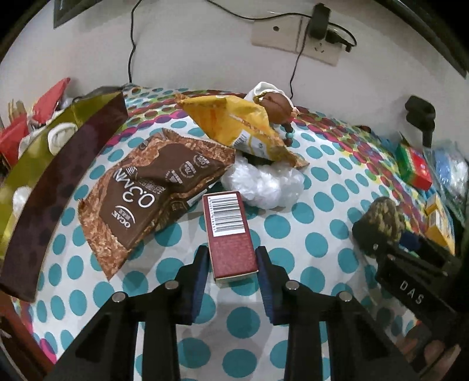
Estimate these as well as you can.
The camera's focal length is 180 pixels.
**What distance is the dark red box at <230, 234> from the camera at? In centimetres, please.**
11.5 cm.

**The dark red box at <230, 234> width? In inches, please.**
1.1 in.

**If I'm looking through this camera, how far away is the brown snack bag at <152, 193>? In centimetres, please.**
11.8 cm.

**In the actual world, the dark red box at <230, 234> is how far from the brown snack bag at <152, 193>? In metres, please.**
0.061 m.

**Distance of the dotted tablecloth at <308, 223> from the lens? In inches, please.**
6.1 in.

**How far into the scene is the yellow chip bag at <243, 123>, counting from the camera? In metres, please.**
0.140 m.

